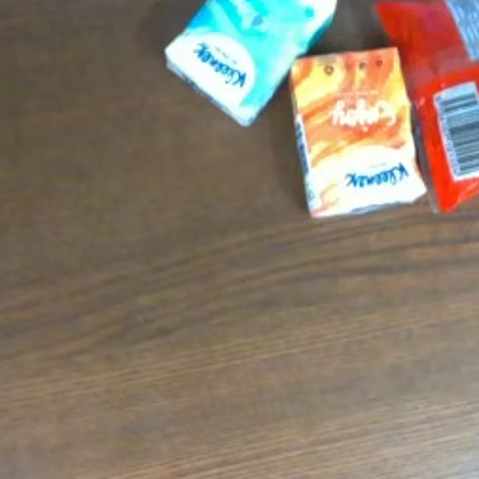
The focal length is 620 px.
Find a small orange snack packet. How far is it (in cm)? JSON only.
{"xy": [349, 86], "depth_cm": 29.3}
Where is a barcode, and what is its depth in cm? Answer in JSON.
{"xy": [459, 103], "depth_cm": 29.2}
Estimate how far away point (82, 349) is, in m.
0.286
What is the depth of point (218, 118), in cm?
31.6
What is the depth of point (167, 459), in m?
0.278
